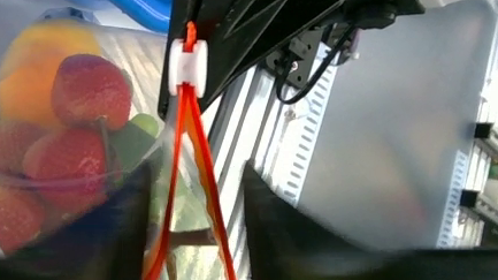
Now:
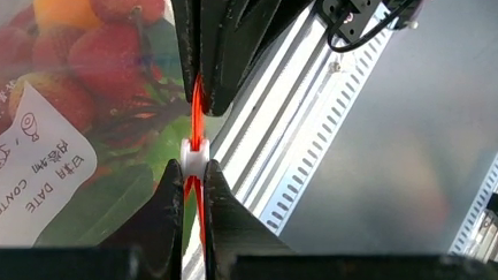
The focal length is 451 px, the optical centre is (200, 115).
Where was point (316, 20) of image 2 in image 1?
[264, 75]
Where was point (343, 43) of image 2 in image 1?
[293, 90]
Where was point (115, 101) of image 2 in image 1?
hidden
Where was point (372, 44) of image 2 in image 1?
[320, 83]
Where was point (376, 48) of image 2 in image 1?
[325, 86]
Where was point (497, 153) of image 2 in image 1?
[457, 151]
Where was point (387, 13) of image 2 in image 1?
[328, 50]
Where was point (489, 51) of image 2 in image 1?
[428, 60]
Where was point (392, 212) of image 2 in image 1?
[374, 235]
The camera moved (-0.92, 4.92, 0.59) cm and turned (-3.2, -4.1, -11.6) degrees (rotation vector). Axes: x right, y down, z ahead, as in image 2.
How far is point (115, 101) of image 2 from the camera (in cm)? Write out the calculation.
Match in image 1: hidden, so can't triangulate
Estimated depth ≈ 19.2 cm
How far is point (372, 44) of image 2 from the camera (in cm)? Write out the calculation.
Match in image 1: (320, 83)
Lens distortion: small
Corrected for the turn = (320, 83) rotated by (3.2, 4.1, 11.6) degrees = (362, 86)
Disparity in y = 86 - 44 = 42 px
Pixels from centre = 86 - 115 = -29 px
Depth = (focal length × move down - pixels from centre × move ahead) / disparity = (451 × 4.92 - (-29) × 0.59) / 42 = (2218.92 - (-17.11)) / 42 = 2236.03 / 42 = 53.2 cm
